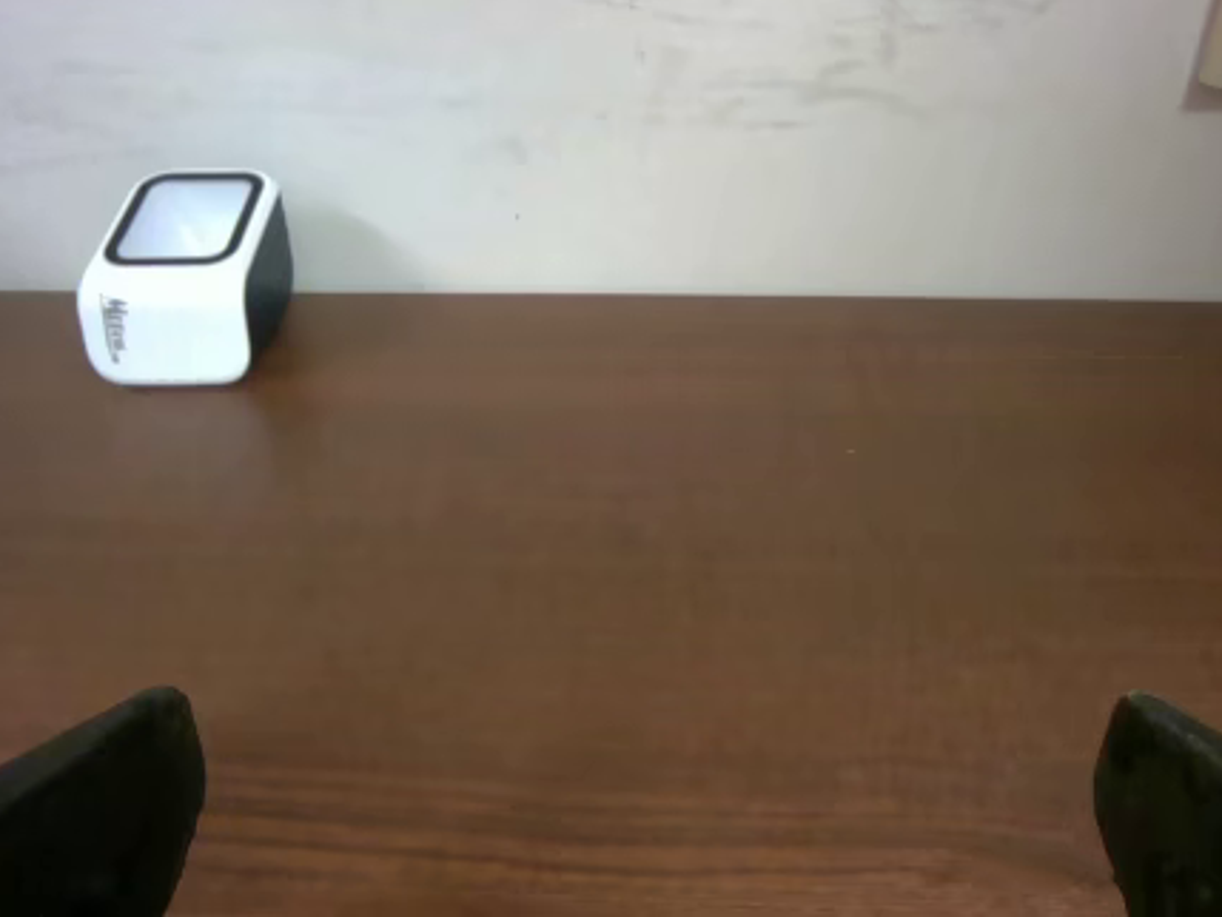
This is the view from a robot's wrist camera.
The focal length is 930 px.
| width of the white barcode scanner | 0.114 meters. |
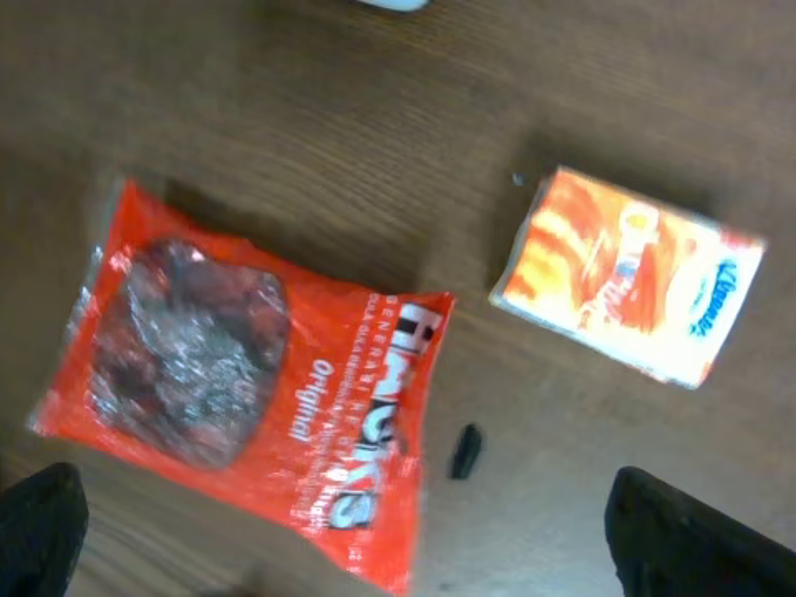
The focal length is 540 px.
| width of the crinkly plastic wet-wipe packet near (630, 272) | 0.053 meters. |
